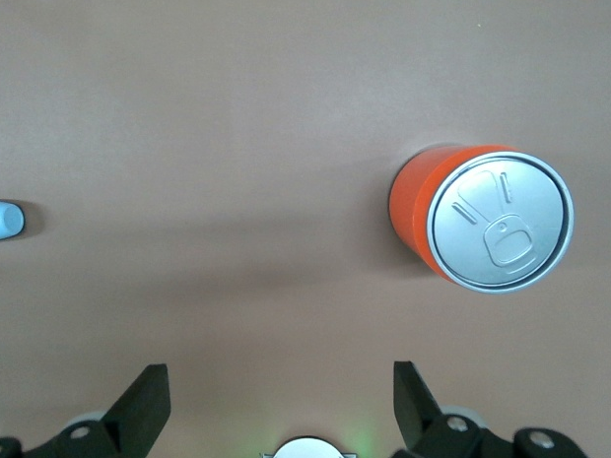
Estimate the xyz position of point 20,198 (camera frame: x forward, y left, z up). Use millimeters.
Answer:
(664, 500, 54)

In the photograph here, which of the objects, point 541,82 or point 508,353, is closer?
point 541,82

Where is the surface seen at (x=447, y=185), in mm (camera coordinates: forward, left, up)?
(429, -161, 49)

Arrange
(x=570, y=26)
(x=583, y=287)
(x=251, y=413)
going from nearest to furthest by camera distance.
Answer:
(x=570, y=26) → (x=583, y=287) → (x=251, y=413)

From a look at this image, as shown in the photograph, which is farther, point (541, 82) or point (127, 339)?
point (127, 339)

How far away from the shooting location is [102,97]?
626 mm

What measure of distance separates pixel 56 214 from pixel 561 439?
76.6 cm

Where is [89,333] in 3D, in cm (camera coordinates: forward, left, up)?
(71.1, 40.6, -19.6)

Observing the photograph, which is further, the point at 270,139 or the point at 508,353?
the point at 508,353

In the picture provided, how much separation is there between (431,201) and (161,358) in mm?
571

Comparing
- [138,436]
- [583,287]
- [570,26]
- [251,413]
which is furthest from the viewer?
[251,413]

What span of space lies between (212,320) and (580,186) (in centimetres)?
66.9

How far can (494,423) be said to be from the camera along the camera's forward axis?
70.8 cm

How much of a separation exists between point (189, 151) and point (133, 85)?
138 mm

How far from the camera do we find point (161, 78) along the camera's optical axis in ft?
2.023

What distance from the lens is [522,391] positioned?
692mm

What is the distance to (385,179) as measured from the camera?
632 millimetres

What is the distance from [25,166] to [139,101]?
0.236 meters

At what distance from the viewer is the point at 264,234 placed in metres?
0.660

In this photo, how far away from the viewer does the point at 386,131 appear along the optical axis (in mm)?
617

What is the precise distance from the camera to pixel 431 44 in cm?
58.8

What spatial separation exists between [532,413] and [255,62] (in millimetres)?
793

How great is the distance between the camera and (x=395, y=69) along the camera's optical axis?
59.7 cm
